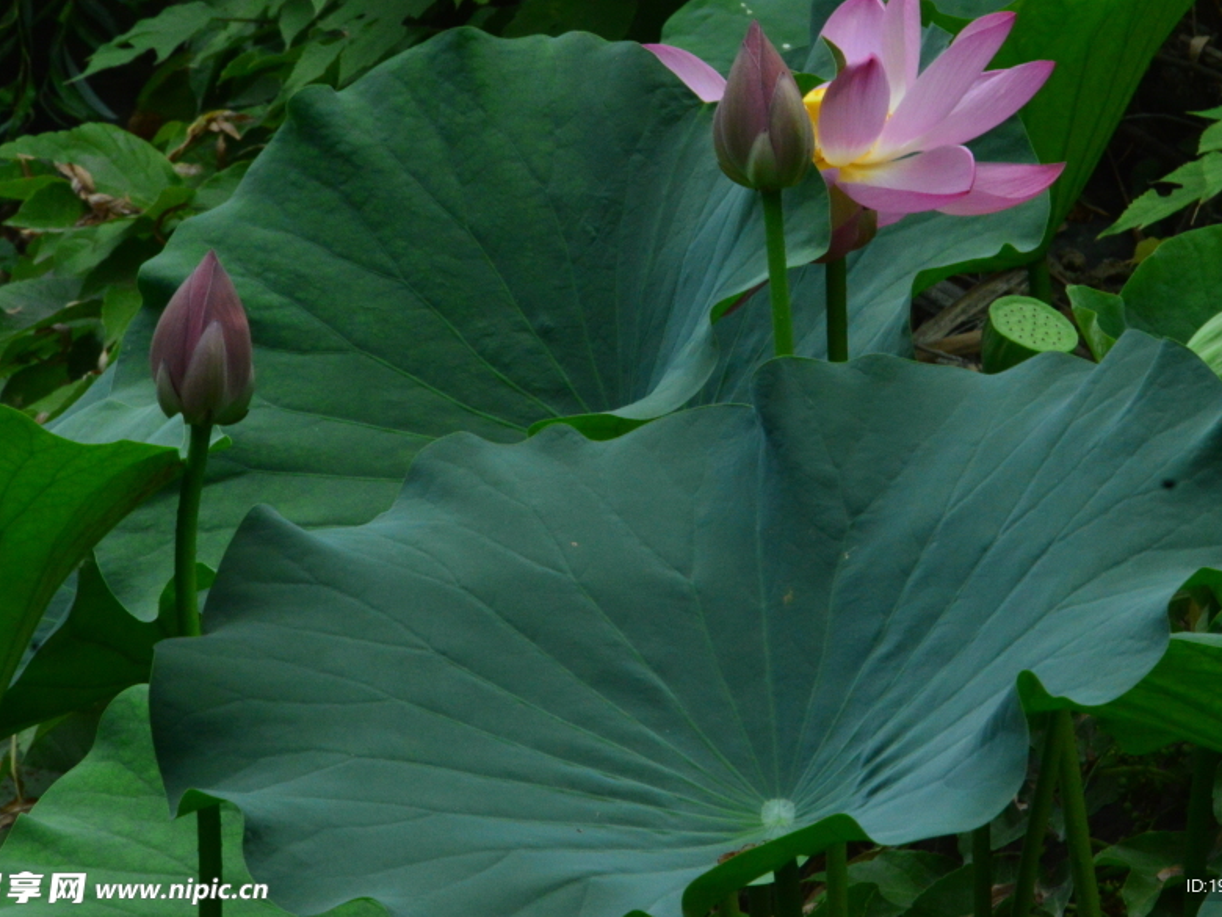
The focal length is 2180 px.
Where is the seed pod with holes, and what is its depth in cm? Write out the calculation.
Location: (1023, 331)
Opposite edges: (984, 339), (1072, 325)
Size in pixels = √((1072 - 984)² + (339 - 325)²) = 89 px
Actual size ≈ 5.1 cm
Depth = focal length × actual size / size in pixels = 2180 × 5.1 / 89 = 124.9 cm
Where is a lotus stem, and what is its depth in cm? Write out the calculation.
Location: (190, 529)
Opposite edges: (185, 635), (198, 425)
Size in pixels = √((198 - 185)² + (635 - 425)²) = 210 px
Actual size ≈ 10.4 cm
Depth = focal length × actual size / size in pixels = 2180 × 10.4 / 210 = 108.0 cm
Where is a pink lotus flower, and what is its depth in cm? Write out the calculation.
Location: (909, 110)
Opposite edges: (649, 46), (1059, 165)
Size in pixels = √((1059 - 649)² + (165 - 46)²) = 427 px
Actual size ≈ 23.7 cm
Depth = focal length × actual size / size in pixels = 2180 × 23.7 / 427 = 121.0 cm
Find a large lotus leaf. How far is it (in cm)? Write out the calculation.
Location: (473, 278)
Opposite edges: (57, 424), (1019, 134)
Size in pixels = √((1019 - 57)² + (424 - 134)²) = 1005 px
Actual size ≈ 65.6 cm
Depth = focal length × actual size / size in pixels = 2180 × 65.6 / 1005 = 142.3 cm
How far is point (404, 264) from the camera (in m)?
1.428
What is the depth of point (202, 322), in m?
1.077
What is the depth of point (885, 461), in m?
1.169
